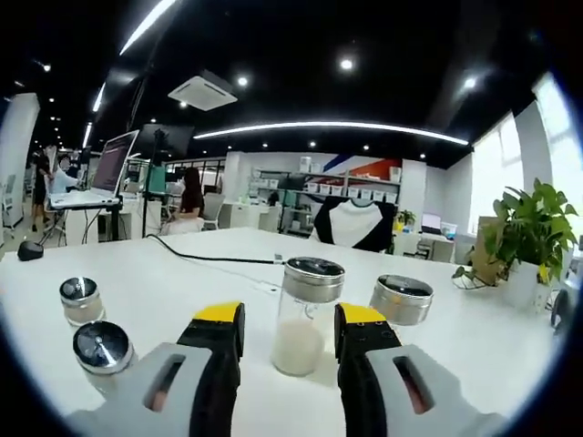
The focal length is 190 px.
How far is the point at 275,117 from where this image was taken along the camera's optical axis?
12.987ft

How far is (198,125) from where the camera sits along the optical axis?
13.999 feet

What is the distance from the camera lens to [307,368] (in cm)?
15.0

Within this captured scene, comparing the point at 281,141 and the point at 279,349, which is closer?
the point at 279,349

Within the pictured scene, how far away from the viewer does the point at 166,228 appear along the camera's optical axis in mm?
1744

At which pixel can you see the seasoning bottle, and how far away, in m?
[305, 314], 0.143 m

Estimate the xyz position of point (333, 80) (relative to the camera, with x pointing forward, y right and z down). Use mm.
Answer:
(2384, 685, -2156)

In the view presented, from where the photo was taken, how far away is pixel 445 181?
3.740 m

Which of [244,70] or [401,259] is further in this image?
[244,70]

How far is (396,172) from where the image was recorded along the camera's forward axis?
4.183 metres

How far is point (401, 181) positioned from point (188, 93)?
493.1 centimetres

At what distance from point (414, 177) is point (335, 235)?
14.347ft

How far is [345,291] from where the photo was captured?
385 mm

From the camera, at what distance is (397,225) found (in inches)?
96.93

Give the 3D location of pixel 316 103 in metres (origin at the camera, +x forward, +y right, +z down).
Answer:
(3.181, 0.507, -2.201)

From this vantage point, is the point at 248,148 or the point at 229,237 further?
the point at 248,148

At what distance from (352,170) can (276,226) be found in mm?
2592

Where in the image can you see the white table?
(510, 345)

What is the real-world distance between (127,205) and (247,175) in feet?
14.723
